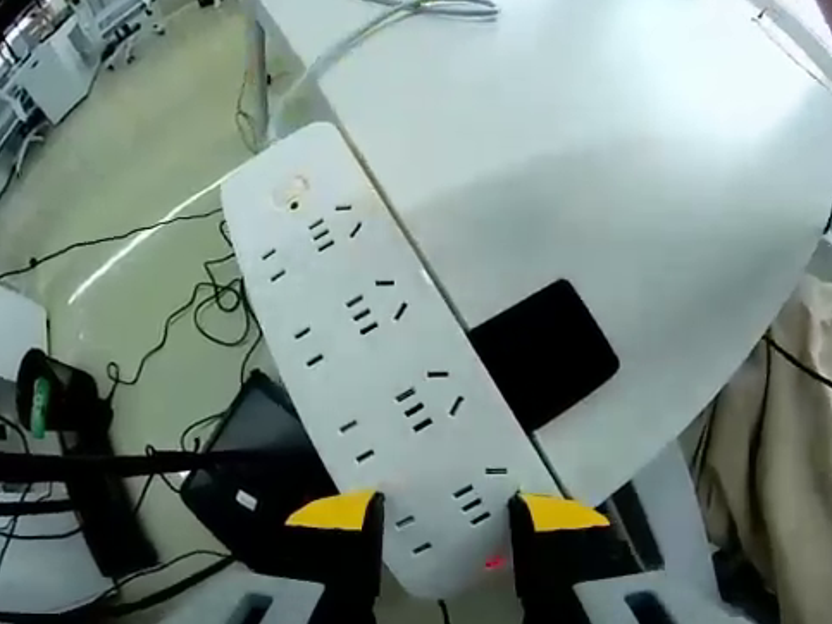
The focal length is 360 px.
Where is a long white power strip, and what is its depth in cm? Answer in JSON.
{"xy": [367, 362], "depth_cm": 13.5}
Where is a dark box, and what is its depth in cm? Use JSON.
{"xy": [254, 466], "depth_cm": 73.6}
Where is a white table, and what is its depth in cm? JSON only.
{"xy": [607, 140], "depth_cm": 18.9}
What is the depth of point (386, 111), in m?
0.185
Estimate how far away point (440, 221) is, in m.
0.165
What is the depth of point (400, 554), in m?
0.118
